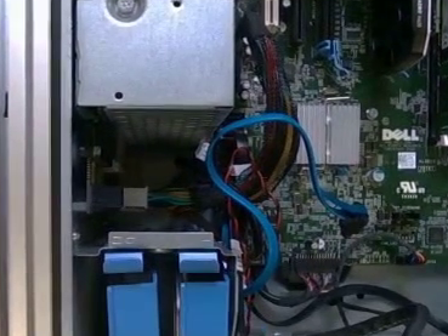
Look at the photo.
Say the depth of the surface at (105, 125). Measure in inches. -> It's roughly 8.8 in from the lens.
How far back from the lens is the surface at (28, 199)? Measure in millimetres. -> Roughly 338 mm.
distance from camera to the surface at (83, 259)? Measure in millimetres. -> Estimated at 196 mm.
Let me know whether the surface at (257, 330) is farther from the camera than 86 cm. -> No.
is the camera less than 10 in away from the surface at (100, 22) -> Yes.
